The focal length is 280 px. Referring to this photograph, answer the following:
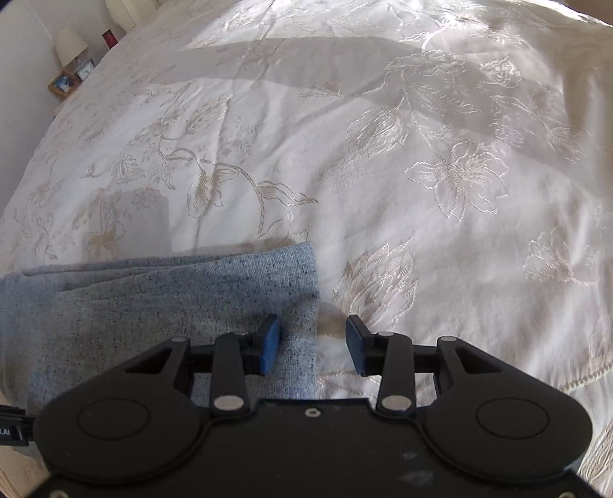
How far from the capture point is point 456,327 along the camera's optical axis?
5.92 inches

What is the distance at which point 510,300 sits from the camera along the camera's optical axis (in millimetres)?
146

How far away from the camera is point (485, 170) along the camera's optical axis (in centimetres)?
18.0

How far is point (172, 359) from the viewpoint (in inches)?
2.85

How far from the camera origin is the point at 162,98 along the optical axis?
1.117ft

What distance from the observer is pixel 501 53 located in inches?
9.09

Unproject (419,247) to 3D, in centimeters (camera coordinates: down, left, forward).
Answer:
(-0.2, -6.8, 17.4)

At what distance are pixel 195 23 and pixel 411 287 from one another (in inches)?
35.98

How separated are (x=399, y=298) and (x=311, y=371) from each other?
0.068 m

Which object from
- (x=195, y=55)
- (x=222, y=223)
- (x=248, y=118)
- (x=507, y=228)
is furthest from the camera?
(x=195, y=55)

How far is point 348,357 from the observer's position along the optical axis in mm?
149

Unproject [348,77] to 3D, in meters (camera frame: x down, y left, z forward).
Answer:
(-0.182, -0.036, 0.255)

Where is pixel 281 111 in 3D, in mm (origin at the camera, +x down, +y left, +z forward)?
(-134, 31, 249)

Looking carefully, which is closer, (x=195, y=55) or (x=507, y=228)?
(x=507, y=228)

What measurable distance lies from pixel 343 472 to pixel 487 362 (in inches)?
2.19

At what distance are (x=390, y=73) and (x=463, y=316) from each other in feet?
0.799

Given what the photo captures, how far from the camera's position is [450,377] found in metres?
0.065

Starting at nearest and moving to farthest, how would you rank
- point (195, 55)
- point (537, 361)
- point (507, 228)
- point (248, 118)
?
point (537, 361) → point (507, 228) → point (248, 118) → point (195, 55)

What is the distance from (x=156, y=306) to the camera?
0.166 m

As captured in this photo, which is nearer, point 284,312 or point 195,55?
point 284,312

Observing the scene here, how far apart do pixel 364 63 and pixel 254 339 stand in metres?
0.303

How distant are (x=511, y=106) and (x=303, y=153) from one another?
0.683 ft

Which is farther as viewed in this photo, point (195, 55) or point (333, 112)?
point (195, 55)
